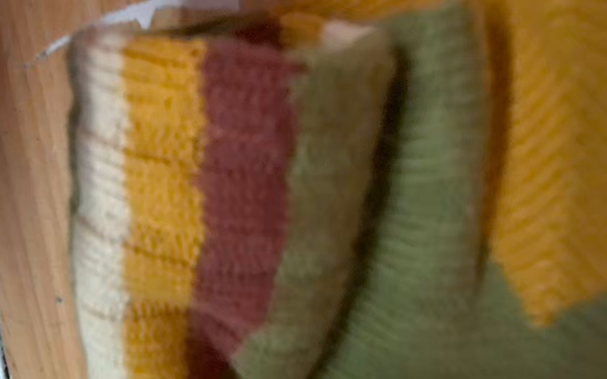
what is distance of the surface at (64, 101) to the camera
~3.8 in.
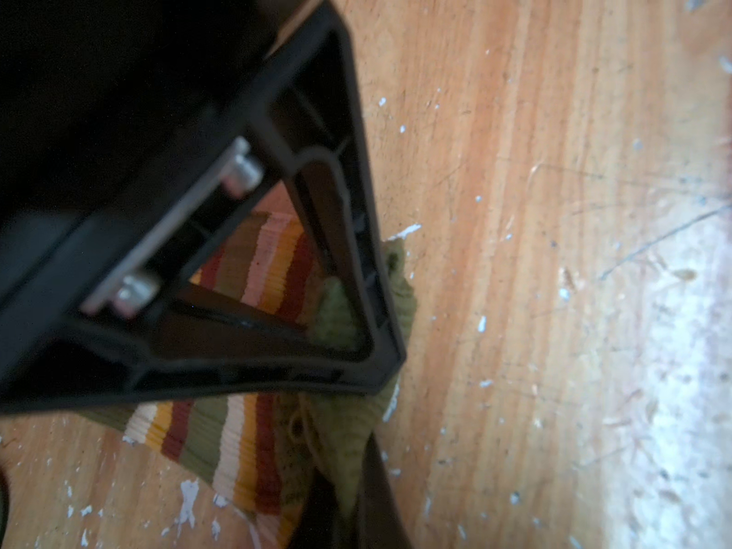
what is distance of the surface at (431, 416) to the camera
~3.8 in.
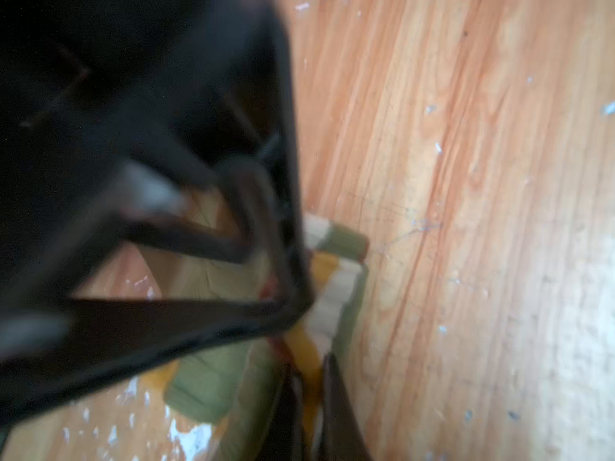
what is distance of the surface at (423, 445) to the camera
~3.7 in.
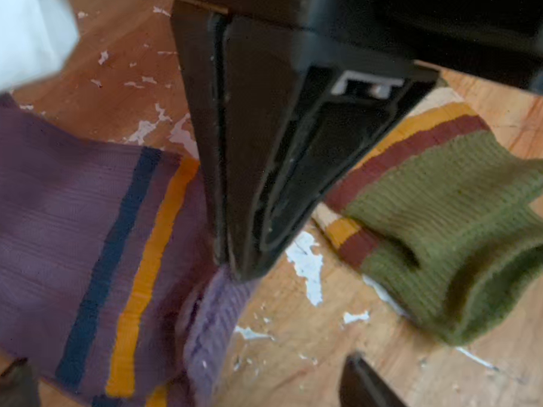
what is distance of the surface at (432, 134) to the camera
~8.3 in.
